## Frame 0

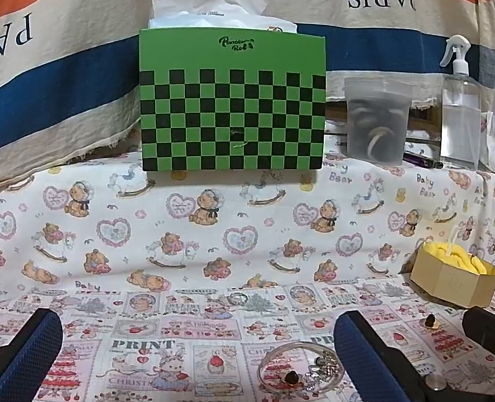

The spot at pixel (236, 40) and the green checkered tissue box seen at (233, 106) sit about six centimetres from each other.
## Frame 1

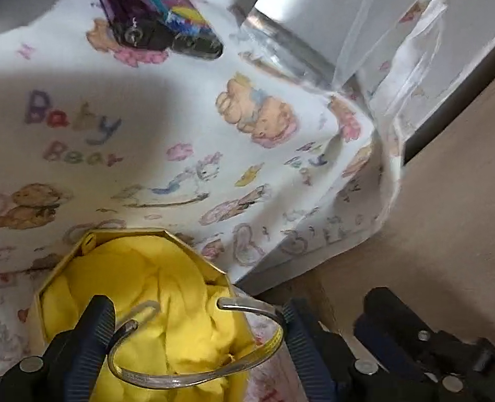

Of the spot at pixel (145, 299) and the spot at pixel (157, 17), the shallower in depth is the spot at pixel (157, 17).
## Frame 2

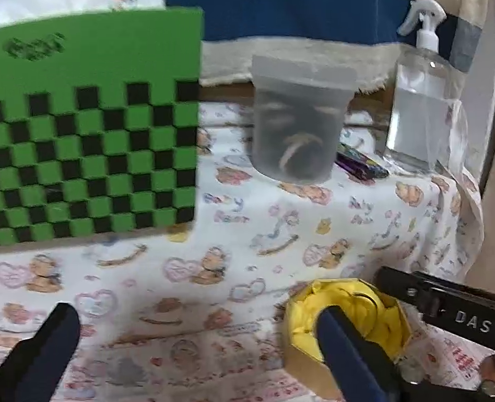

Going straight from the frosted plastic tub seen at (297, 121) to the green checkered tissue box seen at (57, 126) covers eighteen centimetres.
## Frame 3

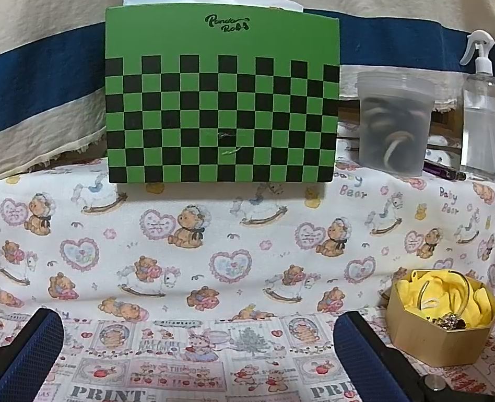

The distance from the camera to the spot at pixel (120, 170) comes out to twenty-two centimetres.
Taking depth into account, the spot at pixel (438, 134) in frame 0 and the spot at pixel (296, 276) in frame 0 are thirty-seven centimetres apart.
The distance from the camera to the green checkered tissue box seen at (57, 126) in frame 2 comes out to fourteen centimetres.
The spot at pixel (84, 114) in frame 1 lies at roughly eight centimetres from the camera.
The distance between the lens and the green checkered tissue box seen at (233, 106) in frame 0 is twenty-eight centimetres.
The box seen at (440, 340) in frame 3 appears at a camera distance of twenty-two centimetres.
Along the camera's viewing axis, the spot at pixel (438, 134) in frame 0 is forty-nine centimetres out.
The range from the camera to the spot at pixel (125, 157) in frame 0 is thirty-five centimetres.
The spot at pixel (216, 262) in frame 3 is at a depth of twenty-seven centimetres.
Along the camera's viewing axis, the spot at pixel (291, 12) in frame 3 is twenty-one centimetres out.
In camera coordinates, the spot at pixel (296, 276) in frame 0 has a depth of thirty-seven centimetres.
